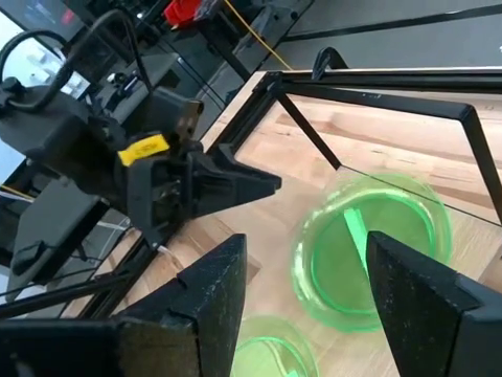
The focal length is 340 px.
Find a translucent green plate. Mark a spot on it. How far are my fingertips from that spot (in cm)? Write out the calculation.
Where the fingertips would meet: at (308, 247), depth ≈ 10.9 cm
Translucent green plate: at (386, 203), depth ≈ 33.7 cm
Forward = object depth - fingertip depth = 33.7 - 10.9 = 22.8 cm
Right of the fingertips ≈ 9.9 cm
Down from the fingertips ≈ -0.4 cm
Total distance = √(forward² + right² + down²) = √(22.8² + 9.9² + (-0.4)²) = 24.9 cm
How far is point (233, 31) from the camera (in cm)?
339.3
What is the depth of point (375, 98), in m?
0.232
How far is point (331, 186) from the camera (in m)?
0.395
